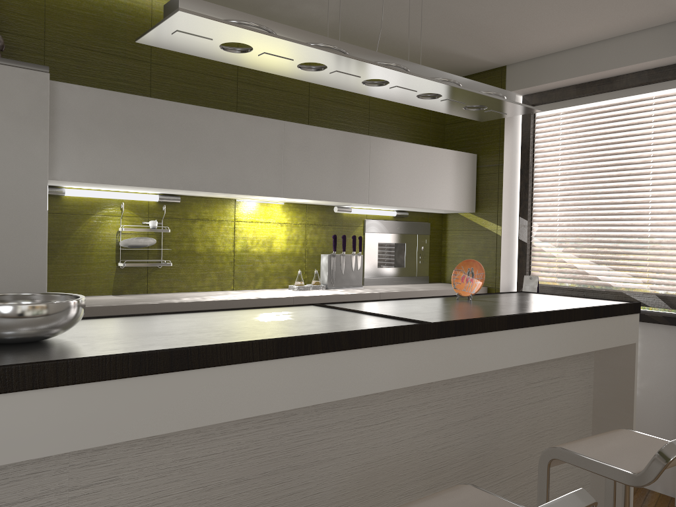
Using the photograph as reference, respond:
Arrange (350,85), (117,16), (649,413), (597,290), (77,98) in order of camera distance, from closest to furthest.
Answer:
1. (350,85)
2. (77,98)
3. (117,16)
4. (649,413)
5. (597,290)

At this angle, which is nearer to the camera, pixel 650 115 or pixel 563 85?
pixel 650 115

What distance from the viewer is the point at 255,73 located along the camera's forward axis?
11.6 ft

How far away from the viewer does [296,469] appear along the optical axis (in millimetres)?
1841

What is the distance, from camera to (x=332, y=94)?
3.91 meters

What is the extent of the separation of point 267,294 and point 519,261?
1978 millimetres

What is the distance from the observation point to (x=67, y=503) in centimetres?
142

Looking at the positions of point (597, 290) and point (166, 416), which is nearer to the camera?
point (166, 416)

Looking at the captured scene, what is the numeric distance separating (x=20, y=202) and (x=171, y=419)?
1459 millimetres

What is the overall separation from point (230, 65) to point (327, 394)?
241 cm

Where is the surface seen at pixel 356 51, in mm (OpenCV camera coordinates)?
(66, -707, 2044)

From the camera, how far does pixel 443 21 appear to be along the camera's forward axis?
3.35 metres

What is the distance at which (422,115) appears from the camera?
444 centimetres

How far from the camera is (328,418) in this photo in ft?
6.28

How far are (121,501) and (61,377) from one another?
19.0 inches

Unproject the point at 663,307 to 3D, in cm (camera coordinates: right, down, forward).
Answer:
(193, 32, 348)

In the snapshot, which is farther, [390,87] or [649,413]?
[649,413]

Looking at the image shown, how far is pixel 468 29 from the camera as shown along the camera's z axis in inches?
137

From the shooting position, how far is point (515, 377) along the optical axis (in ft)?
8.38

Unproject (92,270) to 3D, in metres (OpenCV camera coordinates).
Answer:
(-1.25, 0.09, 2.98)

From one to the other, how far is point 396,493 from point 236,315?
2.86ft

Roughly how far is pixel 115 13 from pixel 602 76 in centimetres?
291

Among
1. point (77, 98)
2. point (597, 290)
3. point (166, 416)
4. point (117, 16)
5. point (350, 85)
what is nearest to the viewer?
point (166, 416)
